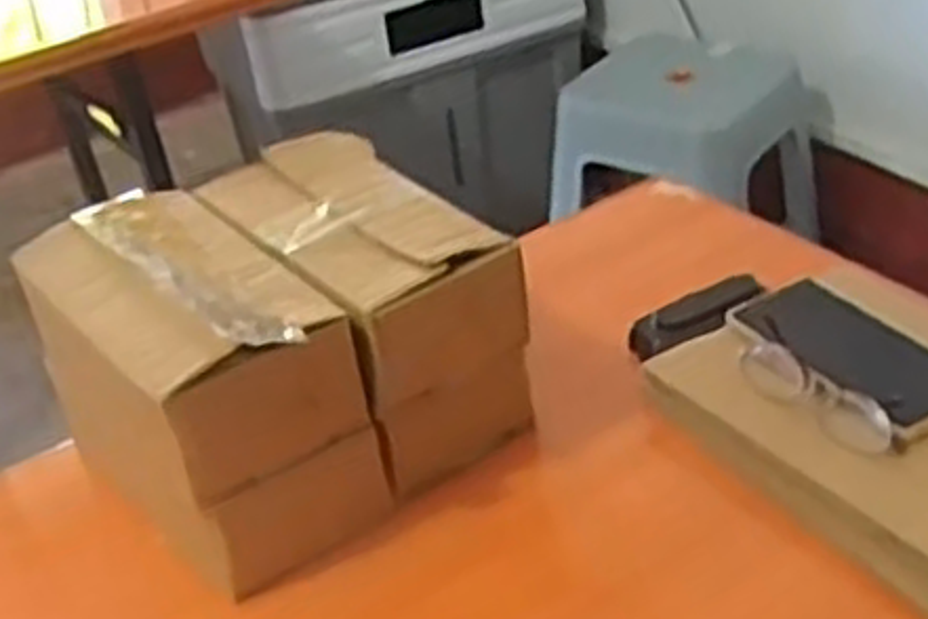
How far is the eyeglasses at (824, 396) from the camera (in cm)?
79.4
